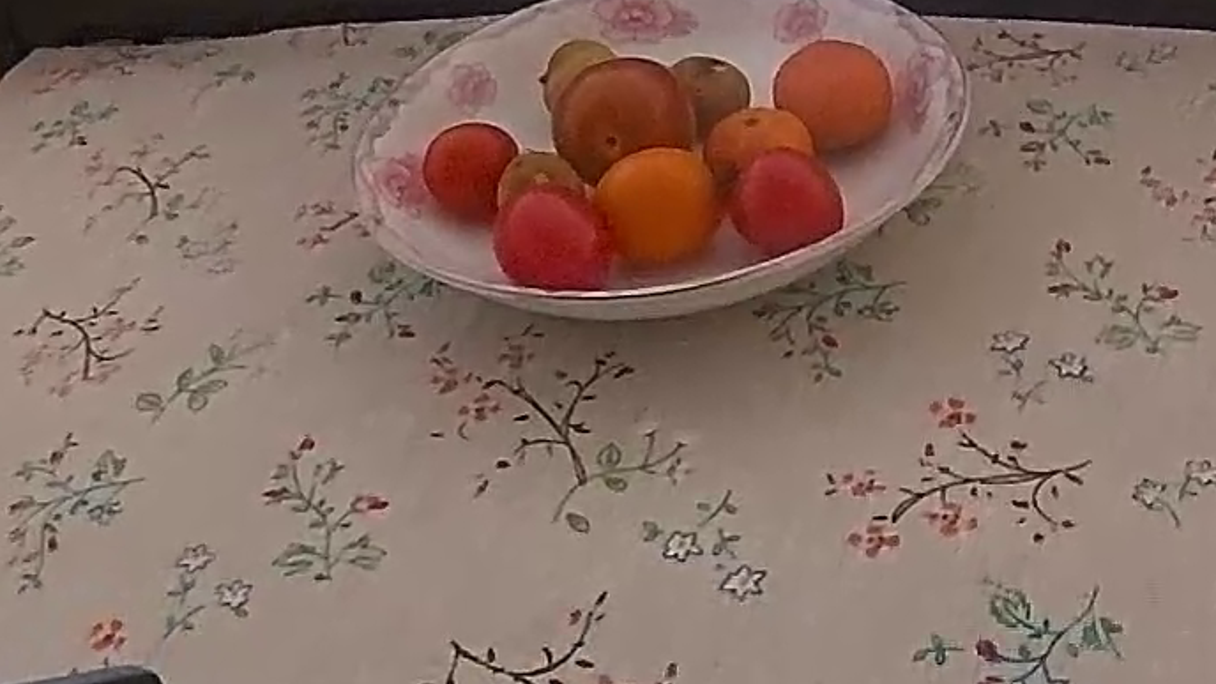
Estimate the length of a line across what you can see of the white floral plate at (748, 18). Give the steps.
Real size ~ 17.7 cm
Edges: (354, 190), (966, 103)
Size in pixels = sqrt((966 - 354)**2 + (190 - 103)**2) = 618 px
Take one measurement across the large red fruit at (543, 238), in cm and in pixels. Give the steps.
Real size ~ 3.2 cm
Edges: (495, 238), (612, 238)
Size in pixels = 612 - 495 = 117 px
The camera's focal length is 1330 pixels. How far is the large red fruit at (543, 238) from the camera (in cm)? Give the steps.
Distance from the camera = focal length * real size / size in pixels = 1330 * 3.2 / 117 = 36.4 cm
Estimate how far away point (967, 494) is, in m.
0.301
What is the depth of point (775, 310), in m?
0.356
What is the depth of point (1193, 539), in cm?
28.2
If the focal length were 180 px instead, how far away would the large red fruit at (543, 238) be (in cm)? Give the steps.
Distance from the camera = focal length * real size / size in pixels = 180 * 3.2 / 117 = 4.9 cm
